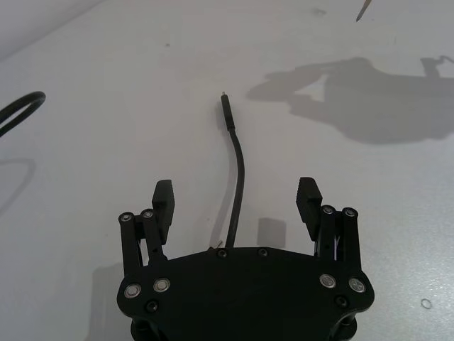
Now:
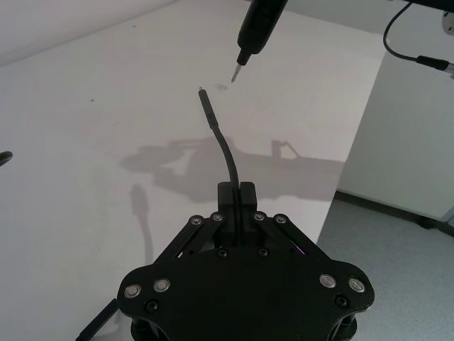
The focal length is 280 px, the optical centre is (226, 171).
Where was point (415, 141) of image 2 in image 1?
out of view
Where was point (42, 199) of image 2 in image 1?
[126, 163]
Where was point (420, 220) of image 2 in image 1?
out of view
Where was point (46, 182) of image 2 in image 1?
[126, 144]
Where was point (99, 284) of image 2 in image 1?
hidden
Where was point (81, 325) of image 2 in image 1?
hidden
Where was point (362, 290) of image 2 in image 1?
on the gripper
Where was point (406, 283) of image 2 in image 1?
out of view
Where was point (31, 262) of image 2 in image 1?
hidden
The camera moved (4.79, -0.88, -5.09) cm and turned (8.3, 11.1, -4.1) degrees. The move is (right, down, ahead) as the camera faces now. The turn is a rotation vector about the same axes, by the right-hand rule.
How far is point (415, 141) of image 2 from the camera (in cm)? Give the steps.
Match in image 1: out of view, so can't triangulate
Estimated depth ≈ 84.5 cm
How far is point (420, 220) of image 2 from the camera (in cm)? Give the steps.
Match in image 1: out of view, so can't triangulate
Estimated depth ≈ 107.5 cm
